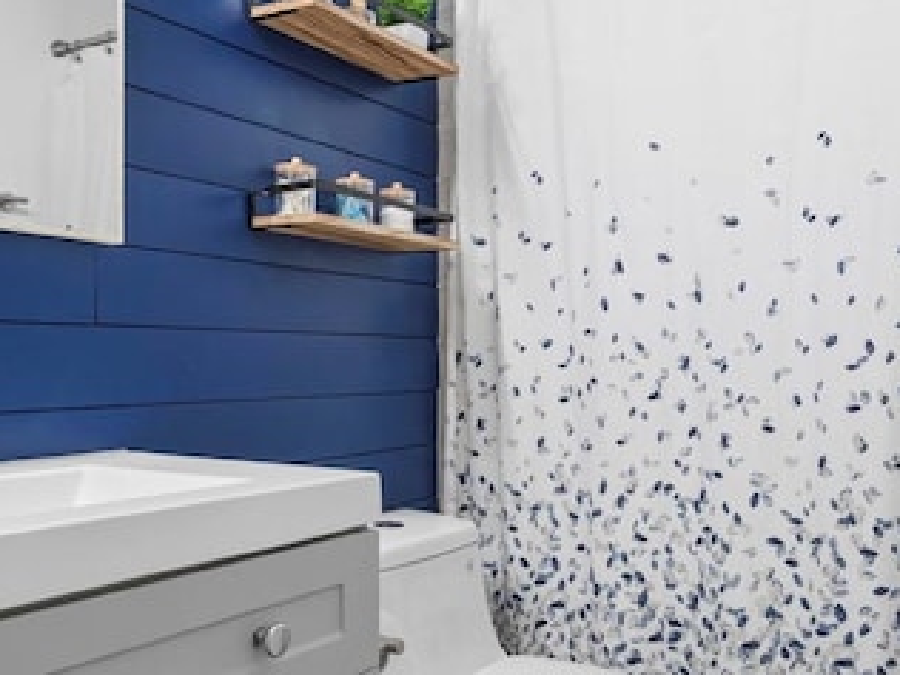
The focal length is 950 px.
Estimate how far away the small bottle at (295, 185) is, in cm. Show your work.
Edges: (296, 155), (295, 215)
Actual span ≈ 10.8 cm
Span in pixels = √((296 − 295)² + (215 − 155)²) = 60 px
Depth = focal length × actual span / span in pixels = 950 × 10.8 / 60 = 171.0 cm
